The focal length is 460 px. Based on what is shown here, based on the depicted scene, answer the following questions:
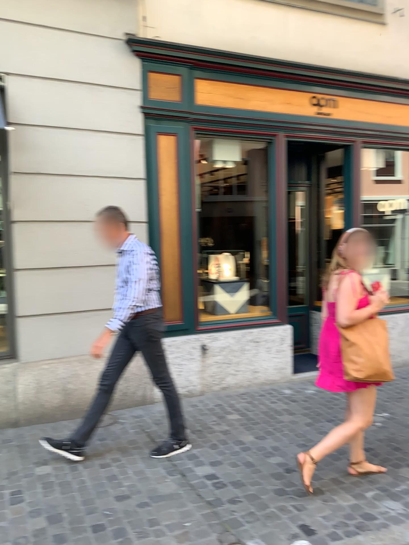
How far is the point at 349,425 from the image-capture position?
2975 millimetres

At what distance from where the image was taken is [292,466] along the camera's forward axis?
3242 mm

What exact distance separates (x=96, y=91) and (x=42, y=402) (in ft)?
9.13

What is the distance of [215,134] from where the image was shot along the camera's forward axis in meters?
4.80

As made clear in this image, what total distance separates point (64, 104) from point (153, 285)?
194 cm

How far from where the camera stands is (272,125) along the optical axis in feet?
16.1

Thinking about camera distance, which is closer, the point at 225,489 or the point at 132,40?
the point at 225,489

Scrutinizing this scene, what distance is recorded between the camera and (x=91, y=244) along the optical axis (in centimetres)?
415

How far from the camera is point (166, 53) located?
168 inches

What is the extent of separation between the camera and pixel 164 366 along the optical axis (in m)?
3.34

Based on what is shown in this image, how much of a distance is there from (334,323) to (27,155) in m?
2.83

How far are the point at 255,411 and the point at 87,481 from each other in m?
1.72

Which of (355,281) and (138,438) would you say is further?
(138,438)

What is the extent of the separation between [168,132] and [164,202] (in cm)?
68

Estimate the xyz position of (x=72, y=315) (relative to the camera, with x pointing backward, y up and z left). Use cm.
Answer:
(-409, -40, 119)

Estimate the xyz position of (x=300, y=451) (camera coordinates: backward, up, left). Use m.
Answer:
(-3.44, -1.36, -0.72)

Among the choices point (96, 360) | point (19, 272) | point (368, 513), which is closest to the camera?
point (368, 513)

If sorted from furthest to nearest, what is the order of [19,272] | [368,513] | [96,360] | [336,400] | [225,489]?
[336,400], [96,360], [19,272], [225,489], [368,513]

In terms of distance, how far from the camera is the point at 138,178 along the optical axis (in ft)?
14.0

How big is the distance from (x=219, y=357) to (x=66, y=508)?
2.33 m

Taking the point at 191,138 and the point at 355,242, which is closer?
the point at 355,242

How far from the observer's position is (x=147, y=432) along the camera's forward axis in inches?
147

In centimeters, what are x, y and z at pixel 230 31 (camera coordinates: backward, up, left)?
(-468, 246, -25)
